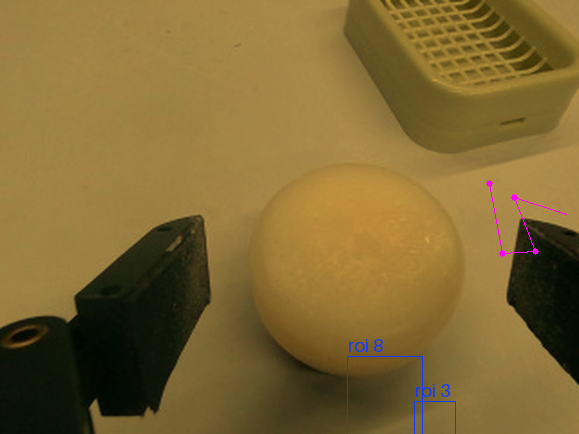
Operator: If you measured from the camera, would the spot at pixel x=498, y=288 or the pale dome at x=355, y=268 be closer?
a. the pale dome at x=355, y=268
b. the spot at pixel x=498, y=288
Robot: a.
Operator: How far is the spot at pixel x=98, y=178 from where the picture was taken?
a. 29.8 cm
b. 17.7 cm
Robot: b.
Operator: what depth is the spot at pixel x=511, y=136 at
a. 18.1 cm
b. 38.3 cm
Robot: a.
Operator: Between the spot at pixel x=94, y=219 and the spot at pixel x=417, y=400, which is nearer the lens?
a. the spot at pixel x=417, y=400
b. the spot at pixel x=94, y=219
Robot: a.
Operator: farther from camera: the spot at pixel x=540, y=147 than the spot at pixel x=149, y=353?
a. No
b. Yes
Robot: b.
